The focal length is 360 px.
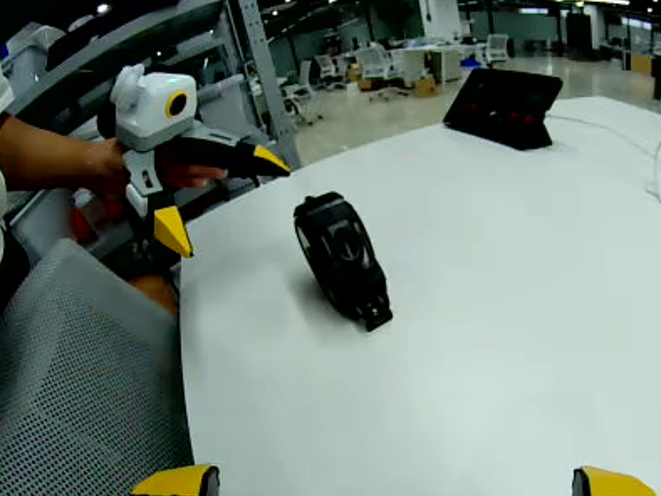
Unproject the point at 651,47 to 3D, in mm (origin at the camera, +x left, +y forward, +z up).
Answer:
(-4149, 2803, 3099)

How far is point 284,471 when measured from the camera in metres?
0.187

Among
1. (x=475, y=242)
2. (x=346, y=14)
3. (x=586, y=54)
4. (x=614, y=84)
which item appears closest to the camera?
(x=475, y=242)

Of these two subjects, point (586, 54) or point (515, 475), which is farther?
point (586, 54)

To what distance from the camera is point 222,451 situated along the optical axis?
0.684ft

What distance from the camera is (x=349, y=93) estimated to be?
4.637m

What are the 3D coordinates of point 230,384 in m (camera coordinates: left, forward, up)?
(0.081, 0.256, -0.103)

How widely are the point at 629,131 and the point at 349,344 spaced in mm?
662

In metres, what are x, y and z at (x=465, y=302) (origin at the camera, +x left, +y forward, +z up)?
(-0.104, 0.258, -0.041)

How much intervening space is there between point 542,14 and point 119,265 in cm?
626.1

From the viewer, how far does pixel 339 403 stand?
21.8cm

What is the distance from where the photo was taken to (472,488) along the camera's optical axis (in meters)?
0.147

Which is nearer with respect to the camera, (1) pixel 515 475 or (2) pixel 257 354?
(1) pixel 515 475

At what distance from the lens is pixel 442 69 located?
3653 mm

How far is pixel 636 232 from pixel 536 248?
12.7 centimetres

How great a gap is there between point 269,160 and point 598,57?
20.666 ft

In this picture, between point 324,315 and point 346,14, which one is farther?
point 346,14

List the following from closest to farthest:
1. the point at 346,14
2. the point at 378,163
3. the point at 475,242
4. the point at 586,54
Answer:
1. the point at 475,242
2. the point at 378,163
3. the point at 586,54
4. the point at 346,14

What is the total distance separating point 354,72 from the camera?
468.5 centimetres

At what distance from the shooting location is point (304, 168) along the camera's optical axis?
61.7 cm

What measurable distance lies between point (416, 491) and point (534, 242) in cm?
24.6

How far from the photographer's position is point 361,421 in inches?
7.99

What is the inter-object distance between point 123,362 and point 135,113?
22.0 cm
